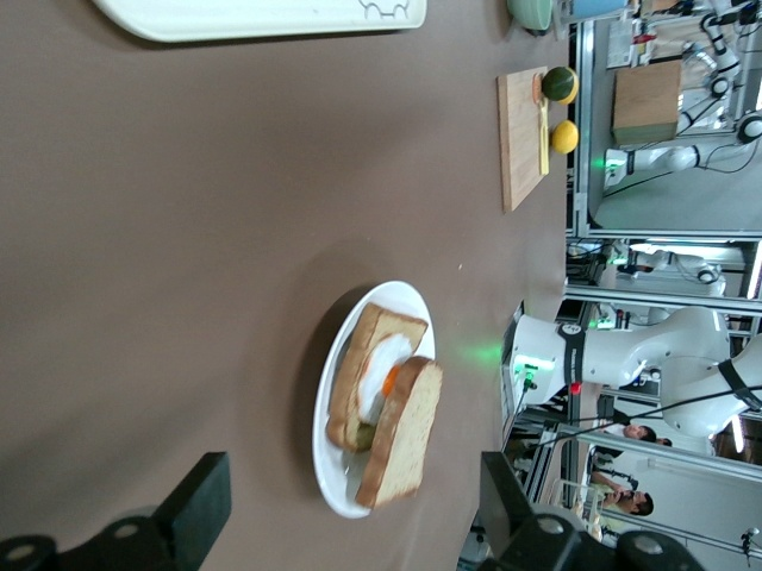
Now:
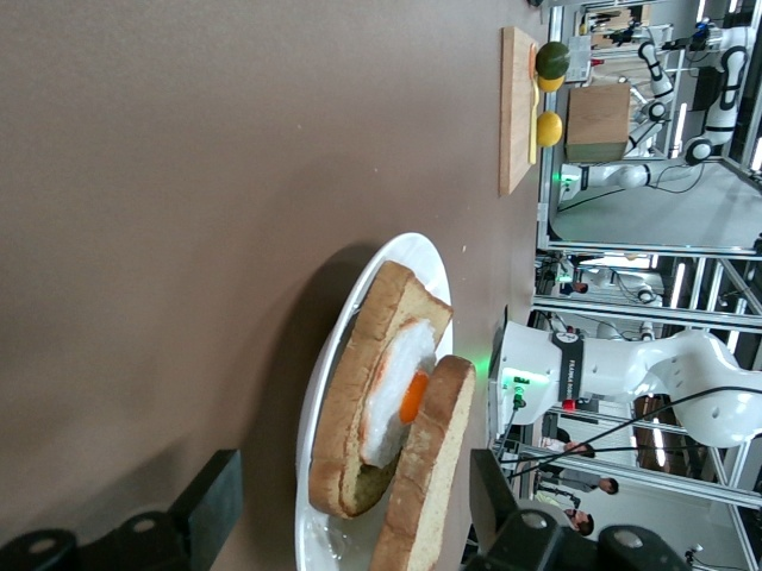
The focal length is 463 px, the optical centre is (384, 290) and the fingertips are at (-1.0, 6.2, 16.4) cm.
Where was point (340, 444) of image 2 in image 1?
[343, 409]
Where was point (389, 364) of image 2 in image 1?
[372, 363]
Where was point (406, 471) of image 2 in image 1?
[382, 425]
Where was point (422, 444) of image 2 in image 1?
[391, 409]
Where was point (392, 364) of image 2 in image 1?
[374, 363]
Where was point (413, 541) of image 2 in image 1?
[386, 465]
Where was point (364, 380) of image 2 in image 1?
[356, 372]
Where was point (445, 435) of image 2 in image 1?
[406, 405]
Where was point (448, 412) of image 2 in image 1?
[407, 390]
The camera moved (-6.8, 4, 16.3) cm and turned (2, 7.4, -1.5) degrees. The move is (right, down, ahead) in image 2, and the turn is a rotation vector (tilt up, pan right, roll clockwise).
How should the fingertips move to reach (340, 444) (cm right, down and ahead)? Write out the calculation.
In image 1: (343, 409)
Lens distortion: small
With the camera's turn undone = (343, 409) rotated by (-2, -7.4, 1.5) degrees = (278, 427)
Shift in x = 278 - 340 = -62 px
Pixels from centre = 278 - 384 = -106 px
Depth = (focal length · move right - pixels from centre · move ahead) / shift = (463 · (-6.8) - (-106) · 16.3) / (-62) = (-3148.4 - (-1727.8)) / (-62) = -1420.6 / (-62) = 22.9 cm
Right of the camera = (x - centre x) · depth / focal length = (340 - 384) · 22.9 / 463 = -2.2 cm
Down from the camera = (y - centre y) · depth / focal length = (444 - 290) · 22.9 / 463 = 7.6 cm
From the fingertips = (right, down, depth) - fingertips = (-2.2, 7.6, 22.9) - (-1.0, 6.2, 16.4) = (-1.2, 1.4, 6.5) cm
Between the fingers? no
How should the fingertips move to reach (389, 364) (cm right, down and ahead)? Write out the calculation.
In image 1: (372, 363)
Lens distortion: small
With the camera's turn undone = (372, 363) rotated by (-2, -7.4, 1.5) degrees = (309, 380)
Shift in x = 309 - 389 = -80 px
Pixels from centre = 309 - 384 = -75 px
Depth = (focal length · move right - pixels from centre · move ahead) / shift = (463 · (-6.8) - (-75) · 16.3) / (-80) = (-3148.4 - (-1222.5)) / (-80) = -1925.9 / (-80) = 24.1 cm
Right of the camera = (x - centre x) · depth / focal length = (389 - 384) · 24.1 / 463 = 0.3 cm
Down from the camera = (y - centre y) · depth / focal length = (364 - 290) · 24.1 / 463 = 3.9 cm
From the fingertips = (right, down, depth) - fingertips = (0.3, 3.9, 24.1) - (-1.0, 6.2, 16.4) = (1.3, -2.3, 7.7) cm
Between the fingers? no
